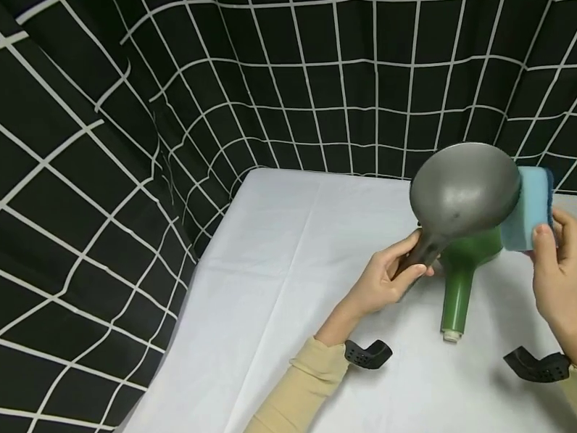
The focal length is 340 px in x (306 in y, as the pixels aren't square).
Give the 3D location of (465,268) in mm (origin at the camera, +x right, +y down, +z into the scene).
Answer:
(263, 85, 477)

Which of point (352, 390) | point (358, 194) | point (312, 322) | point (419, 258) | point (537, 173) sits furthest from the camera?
point (358, 194)

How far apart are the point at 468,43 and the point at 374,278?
36.3 cm

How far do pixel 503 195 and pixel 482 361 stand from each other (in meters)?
0.255

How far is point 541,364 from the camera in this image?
0.317 meters

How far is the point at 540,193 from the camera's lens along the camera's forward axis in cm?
32.9

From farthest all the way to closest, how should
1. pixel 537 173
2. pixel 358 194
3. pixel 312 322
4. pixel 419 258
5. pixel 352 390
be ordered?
pixel 358 194
pixel 312 322
pixel 352 390
pixel 419 258
pixel 537 173

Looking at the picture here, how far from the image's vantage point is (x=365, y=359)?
0.390 meters

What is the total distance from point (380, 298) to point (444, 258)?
177 mm

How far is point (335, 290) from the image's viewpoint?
0.538m

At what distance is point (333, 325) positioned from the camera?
15.67 inches

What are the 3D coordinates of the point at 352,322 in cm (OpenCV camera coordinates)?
(7.6, 13.9, 39.3)

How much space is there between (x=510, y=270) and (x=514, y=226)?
192 millimetres

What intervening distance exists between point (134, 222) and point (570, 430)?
58.2cm

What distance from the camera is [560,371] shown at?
0.304m

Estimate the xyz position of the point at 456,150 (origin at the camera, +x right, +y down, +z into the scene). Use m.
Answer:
(0.175, -0.077, 0.342)

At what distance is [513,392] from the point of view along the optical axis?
391mm

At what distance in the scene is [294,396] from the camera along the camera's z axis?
0.369 meters

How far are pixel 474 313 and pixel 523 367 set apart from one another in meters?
0.141

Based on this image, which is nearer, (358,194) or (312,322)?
(312,322)

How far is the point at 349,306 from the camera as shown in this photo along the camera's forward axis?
396 mm

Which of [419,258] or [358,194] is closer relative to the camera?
[419,258]

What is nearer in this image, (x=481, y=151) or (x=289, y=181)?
(x=481, y=151)
